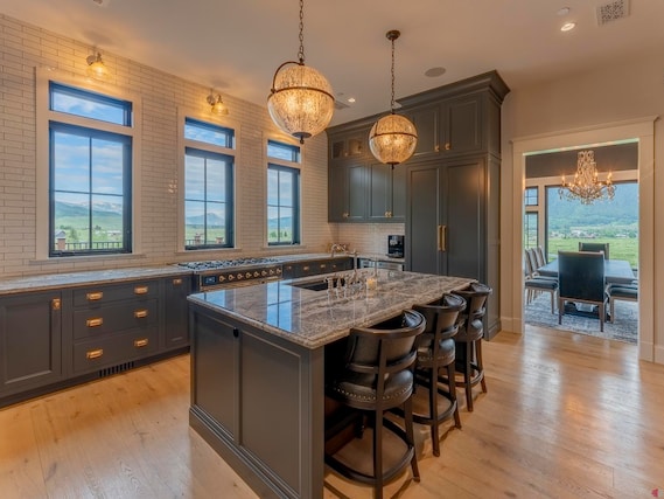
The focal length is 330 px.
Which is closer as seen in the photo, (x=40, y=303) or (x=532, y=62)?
(x=40, y=303)

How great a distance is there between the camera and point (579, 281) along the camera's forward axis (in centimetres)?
462

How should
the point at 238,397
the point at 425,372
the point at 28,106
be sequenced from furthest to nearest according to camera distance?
1. the point at 28,106
2. the point at 425,372
3. the point at 238,397

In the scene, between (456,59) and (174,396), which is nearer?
(174,396)

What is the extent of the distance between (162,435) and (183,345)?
4.70 feet

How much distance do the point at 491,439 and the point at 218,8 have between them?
3.88m

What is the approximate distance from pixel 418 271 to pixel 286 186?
8.28 ft

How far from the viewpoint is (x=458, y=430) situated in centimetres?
232

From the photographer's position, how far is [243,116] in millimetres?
4702

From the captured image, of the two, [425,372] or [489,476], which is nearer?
[489,476]

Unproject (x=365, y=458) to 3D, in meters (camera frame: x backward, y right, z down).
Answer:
(-2.03, 0.20, 1.27)

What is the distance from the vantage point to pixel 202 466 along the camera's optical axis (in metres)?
1.96

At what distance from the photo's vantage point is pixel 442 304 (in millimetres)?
2471

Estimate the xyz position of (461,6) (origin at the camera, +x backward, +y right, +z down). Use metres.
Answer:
(-2.72, 1.05, -1.97)

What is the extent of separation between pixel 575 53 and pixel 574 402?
338 cm

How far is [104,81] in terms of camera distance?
3426mm

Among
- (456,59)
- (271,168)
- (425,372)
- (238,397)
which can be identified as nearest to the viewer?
(238,397)

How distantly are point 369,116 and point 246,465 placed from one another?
5012 mm

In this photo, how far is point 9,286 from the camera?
2552mm

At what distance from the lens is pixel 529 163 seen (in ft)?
24.4

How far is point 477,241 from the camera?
4.10 meters

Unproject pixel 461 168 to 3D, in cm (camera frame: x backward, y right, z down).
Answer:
(-418, 161, -101)

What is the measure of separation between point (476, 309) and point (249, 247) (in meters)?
3.29
